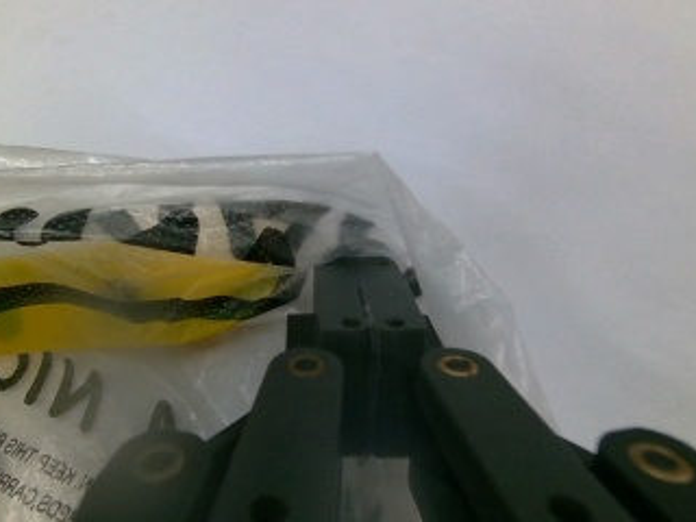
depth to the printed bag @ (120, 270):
4.0 inches
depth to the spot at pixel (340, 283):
3.7 inches
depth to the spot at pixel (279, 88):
5.8 inches
